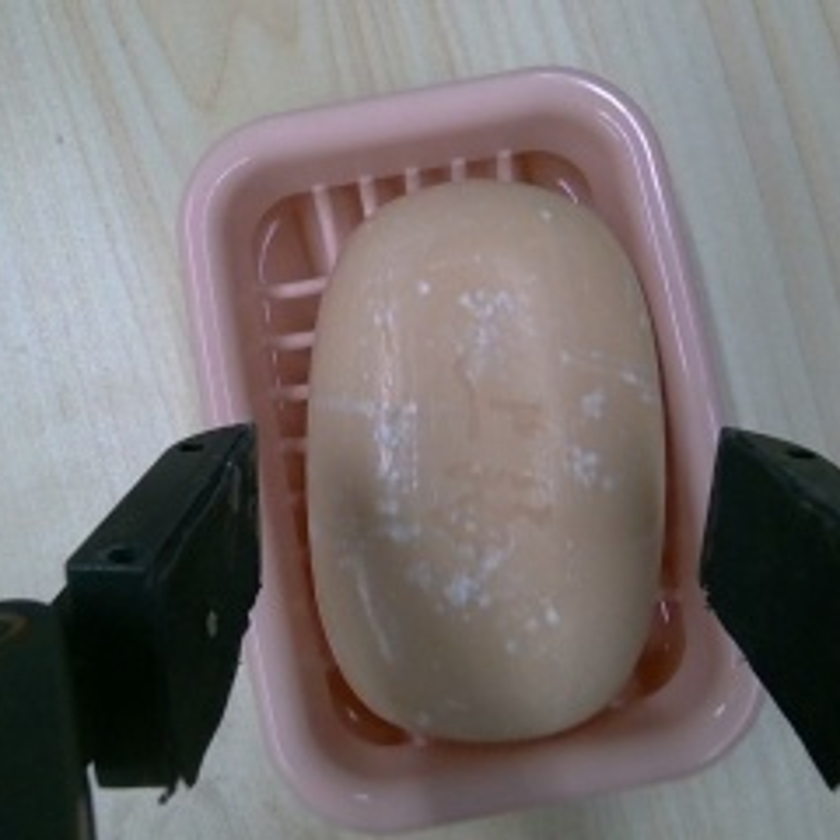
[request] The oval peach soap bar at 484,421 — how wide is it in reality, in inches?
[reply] 2.2 inches
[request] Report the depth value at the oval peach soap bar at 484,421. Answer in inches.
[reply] 4.5 inches
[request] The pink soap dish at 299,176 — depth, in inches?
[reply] 5.2 inches
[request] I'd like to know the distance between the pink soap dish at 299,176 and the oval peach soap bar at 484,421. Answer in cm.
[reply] 5.5 centimeters
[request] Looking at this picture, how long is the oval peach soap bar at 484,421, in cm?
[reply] 8.8 centimeters
